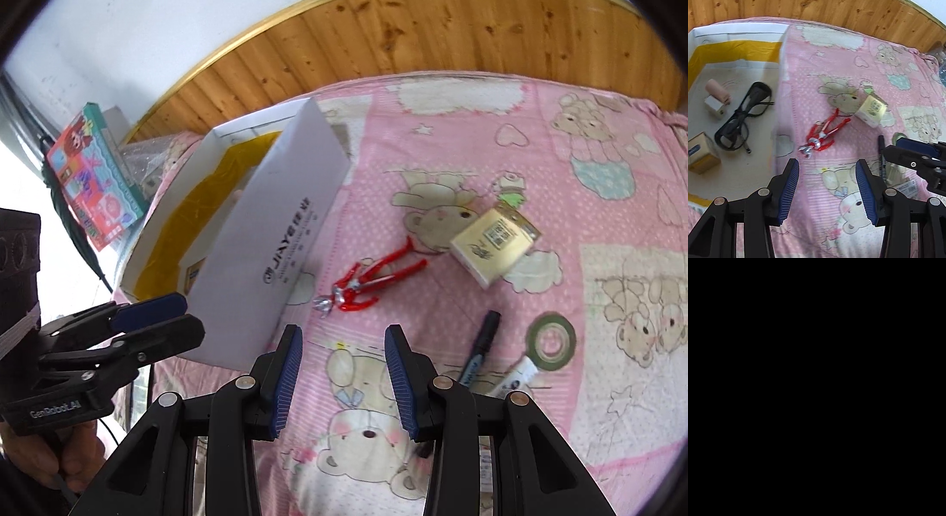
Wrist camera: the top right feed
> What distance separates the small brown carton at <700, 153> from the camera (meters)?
It's 0.185m away.
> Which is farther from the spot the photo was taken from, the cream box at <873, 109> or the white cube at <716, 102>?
The cream box.
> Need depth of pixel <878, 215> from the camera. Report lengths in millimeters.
Roughly 64mm from the viewpoint.
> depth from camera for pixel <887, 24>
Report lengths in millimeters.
The camera is 449mm from pixel <887, 24>.
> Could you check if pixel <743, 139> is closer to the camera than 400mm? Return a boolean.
true
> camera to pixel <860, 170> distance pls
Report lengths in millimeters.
That's 106mm.
